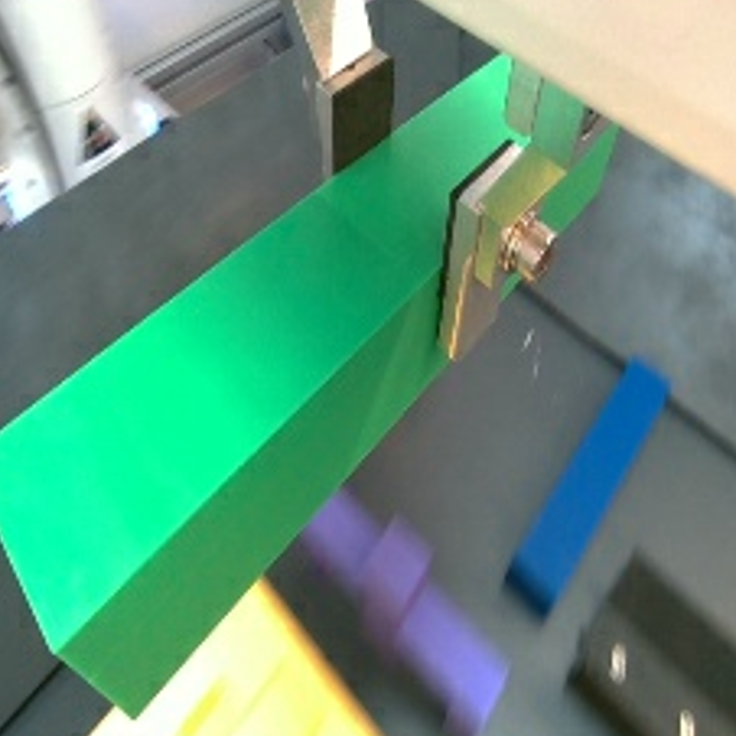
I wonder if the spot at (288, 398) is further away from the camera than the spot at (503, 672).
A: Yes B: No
B
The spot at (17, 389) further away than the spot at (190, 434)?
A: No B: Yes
B
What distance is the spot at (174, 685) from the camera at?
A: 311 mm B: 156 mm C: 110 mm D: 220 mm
A
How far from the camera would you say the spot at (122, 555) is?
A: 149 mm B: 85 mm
B
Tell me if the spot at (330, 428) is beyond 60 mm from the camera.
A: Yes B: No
A
